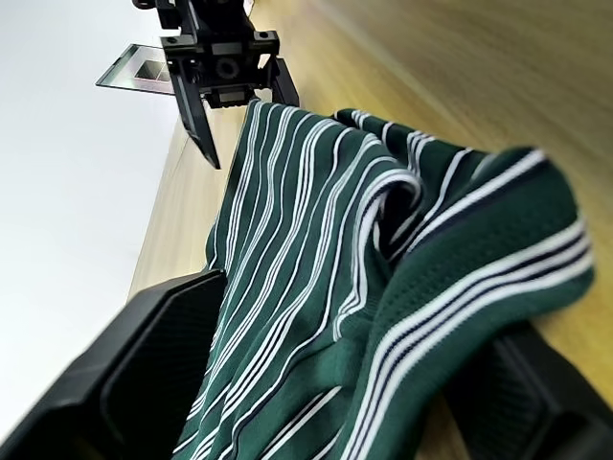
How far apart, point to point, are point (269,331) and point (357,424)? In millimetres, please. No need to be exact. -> 91 millimetres
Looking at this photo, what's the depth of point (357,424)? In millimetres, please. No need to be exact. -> 76 millimetres
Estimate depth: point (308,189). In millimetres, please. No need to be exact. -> 163 millimetres
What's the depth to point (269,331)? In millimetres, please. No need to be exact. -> 159 millimetres
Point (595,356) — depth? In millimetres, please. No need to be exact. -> 65 millimetres
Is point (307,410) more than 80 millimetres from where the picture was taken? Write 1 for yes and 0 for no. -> 1
